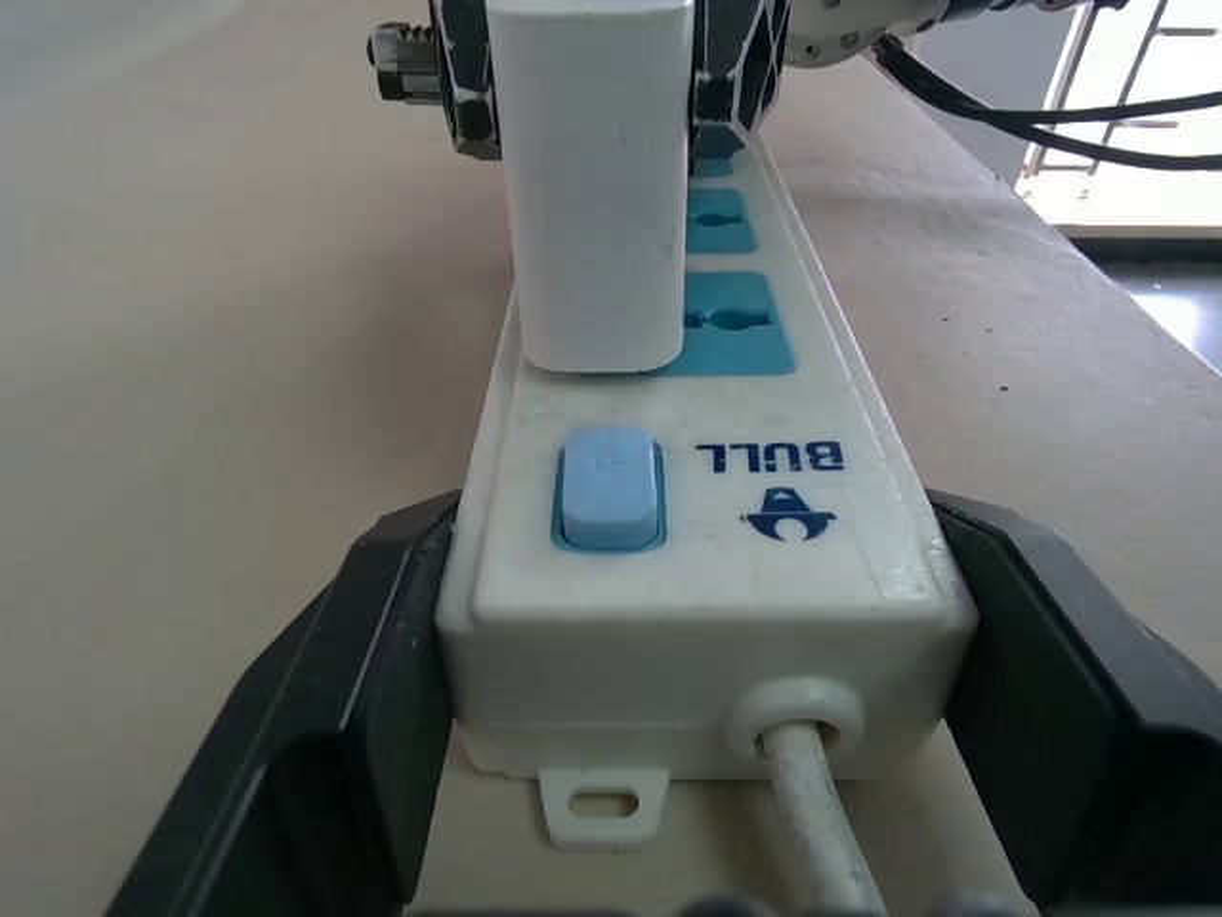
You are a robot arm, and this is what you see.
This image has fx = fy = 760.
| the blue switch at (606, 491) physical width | 1.2 centimeters |
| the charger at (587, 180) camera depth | 8.7 centimeters |
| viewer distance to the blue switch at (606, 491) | 8.4 centimeters |
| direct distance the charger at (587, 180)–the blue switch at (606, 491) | 3.6 centimeters |
